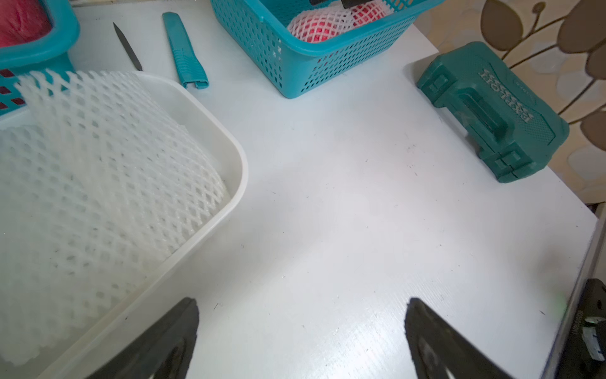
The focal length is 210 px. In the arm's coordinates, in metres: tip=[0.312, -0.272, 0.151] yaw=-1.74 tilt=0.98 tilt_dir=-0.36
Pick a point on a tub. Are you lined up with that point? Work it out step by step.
Tub: pixel (237, 157)
Spot straight below the gripper: (265, 308)
Offset right in the picture ≈ -0.044 m
Offset up in the picture ≈ 0.114 m
Picture right, in the arm's axes = (cos(yaw), sin(yaw)) = (cos(-1.74), sin(-1.74)) = (-0.168, -0.986)
Picture up, in the arm's axes = (-sin(yaw), cos(yaw)) = (0.986, -0.168)
Move = offset right · picture right + offset up · picture up = -0.044 · (-0.168, -0.986) + 0.114 · (0.986, -0.168) = (0.120, 0.024) m
Goal = tip + move = (0.312, -0.272) + (0.120, 0.024) = (0.432, -0.248) m
Length of the move = √(0.120² + 0.024²) = 0.122 m
Lined up (within 0.02 m)? 0.122 ≥ 0.02, so no
